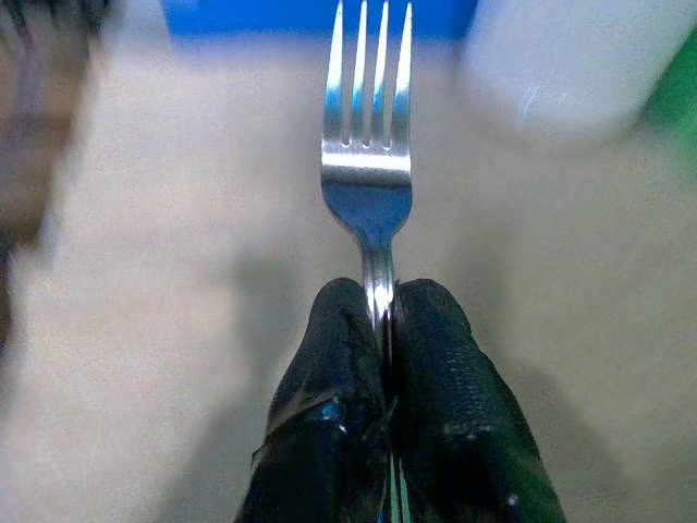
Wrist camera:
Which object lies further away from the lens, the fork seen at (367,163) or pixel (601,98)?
Pixel (601,98).
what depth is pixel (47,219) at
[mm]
218 millimetres.
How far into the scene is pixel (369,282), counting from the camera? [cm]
10.0 centimetres.
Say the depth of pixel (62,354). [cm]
17.5 centimetres.
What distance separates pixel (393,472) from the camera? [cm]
7.3 centimetres.
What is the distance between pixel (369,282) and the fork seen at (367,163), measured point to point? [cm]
3.8 centimetres.
